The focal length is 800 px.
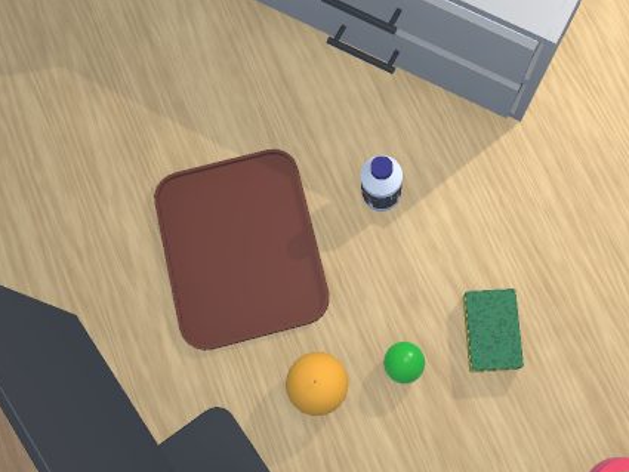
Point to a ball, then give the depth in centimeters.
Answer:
(404,363), 106.3 centimeters

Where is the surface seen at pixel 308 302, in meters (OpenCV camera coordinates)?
(-0.007, 0.094, 1.147)

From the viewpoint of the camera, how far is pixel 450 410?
1099mm

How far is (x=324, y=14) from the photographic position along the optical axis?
1.171 m

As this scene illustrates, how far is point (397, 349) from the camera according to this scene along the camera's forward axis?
1.074 m

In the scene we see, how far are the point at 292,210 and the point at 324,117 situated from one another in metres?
0.154

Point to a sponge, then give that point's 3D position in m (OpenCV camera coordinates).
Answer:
(493, 330), at (0.244, 0.129, 1.084)

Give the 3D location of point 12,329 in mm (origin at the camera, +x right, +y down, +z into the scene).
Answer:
(-289, 89, 801)

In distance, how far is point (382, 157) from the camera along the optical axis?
1065 millimetres

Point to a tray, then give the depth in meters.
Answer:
(240,249), 1.173 meters

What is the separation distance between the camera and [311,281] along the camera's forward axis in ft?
3.784

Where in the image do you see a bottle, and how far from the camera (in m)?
(381, 182), 1.077 m

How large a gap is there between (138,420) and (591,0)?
0.908 m

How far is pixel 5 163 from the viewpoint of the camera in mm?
1236

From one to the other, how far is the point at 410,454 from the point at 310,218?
0.357 metres

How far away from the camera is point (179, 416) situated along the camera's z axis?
1.127 meters

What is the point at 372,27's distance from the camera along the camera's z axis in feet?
3.712
